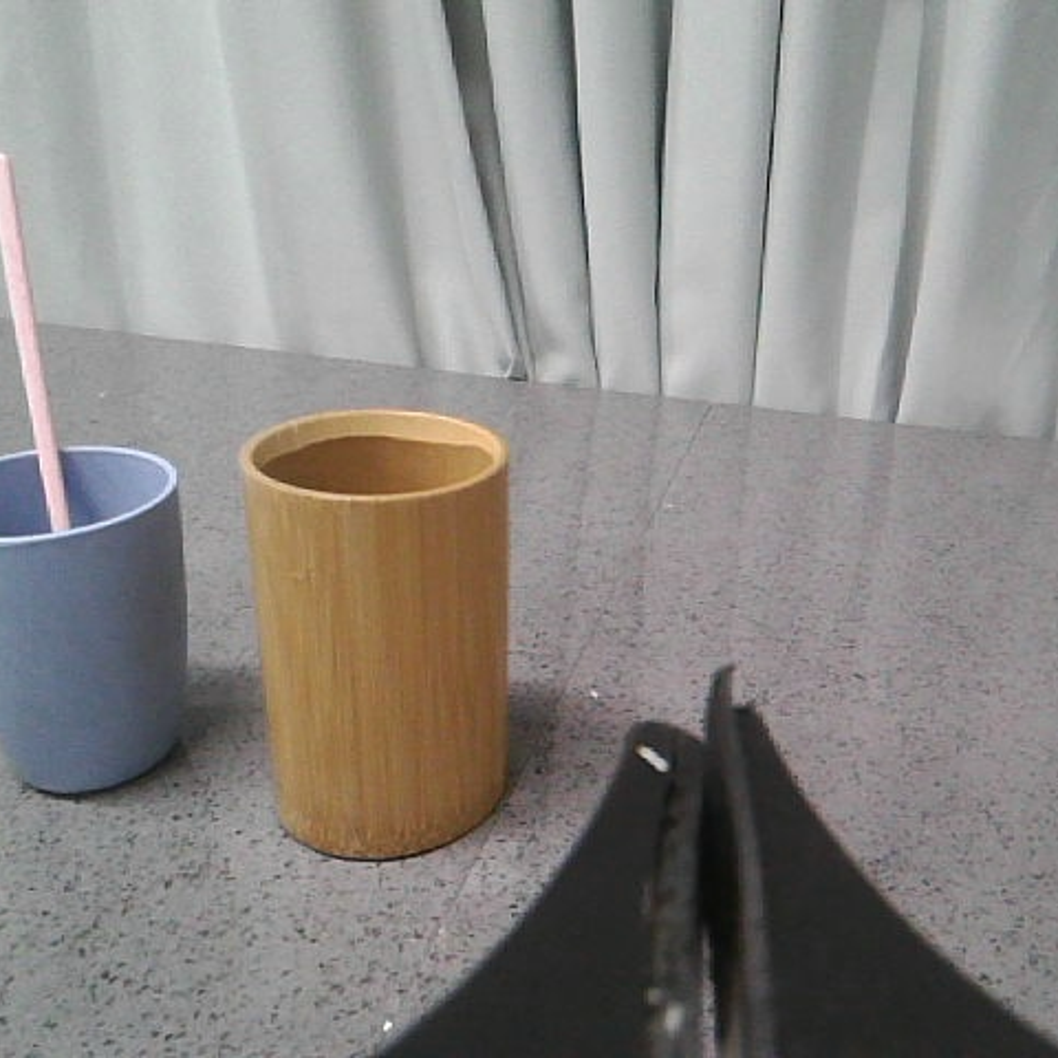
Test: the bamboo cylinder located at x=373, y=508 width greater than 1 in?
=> yes
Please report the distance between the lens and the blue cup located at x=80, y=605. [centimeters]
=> 34.8
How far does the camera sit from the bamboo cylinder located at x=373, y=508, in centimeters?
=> 31.2
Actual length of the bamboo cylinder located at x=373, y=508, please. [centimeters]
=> 15.0
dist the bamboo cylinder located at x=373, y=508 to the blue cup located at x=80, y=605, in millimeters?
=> 113
